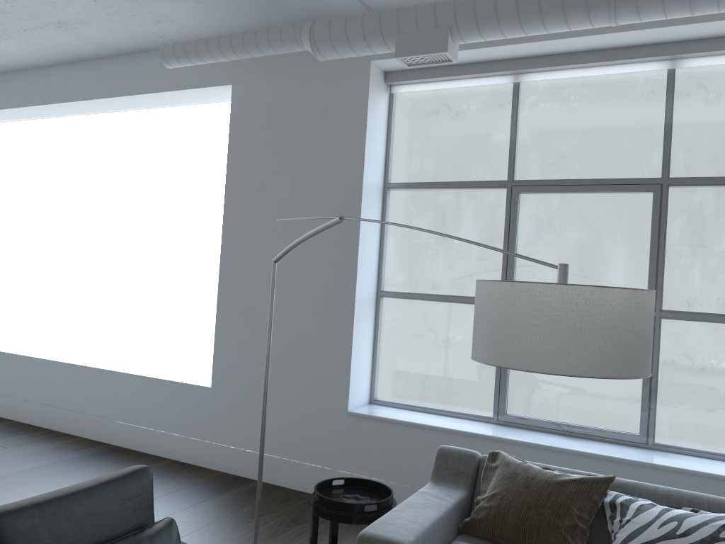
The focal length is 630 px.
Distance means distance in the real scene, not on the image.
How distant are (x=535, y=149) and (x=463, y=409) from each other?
7928mm

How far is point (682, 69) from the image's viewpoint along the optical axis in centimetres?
1883

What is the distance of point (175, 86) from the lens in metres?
4.99

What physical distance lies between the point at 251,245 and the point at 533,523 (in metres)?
2.82

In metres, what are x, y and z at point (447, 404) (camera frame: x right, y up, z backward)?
(2.21, -3.42, -16.26)

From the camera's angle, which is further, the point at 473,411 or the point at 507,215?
the point at 473,411

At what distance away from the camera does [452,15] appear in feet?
10.5

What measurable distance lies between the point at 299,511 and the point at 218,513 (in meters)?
0.50

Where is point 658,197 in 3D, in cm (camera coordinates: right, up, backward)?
(173, 44, -366)

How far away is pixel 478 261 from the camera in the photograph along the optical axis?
17.3 metres

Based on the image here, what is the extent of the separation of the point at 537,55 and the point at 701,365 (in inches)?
643

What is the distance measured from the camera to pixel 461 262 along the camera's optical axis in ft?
55.7

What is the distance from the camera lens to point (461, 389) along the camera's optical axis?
16.6m

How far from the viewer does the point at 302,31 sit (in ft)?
12.0

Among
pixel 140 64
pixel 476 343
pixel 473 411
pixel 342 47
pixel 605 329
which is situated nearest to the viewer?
pixel 605 329

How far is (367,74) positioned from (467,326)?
1330 centimetres

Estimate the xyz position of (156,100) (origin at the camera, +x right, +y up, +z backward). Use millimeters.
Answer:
(-1750, 1450, -5324)

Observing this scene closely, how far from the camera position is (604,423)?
1783 cm

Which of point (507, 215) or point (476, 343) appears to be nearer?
point (476, 343)

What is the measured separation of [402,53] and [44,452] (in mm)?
3920

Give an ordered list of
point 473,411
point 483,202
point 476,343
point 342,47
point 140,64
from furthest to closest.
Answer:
point 483,202, point 473,411, point 140,64, point 342,47, point 476,343

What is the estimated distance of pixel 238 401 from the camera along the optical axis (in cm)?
457
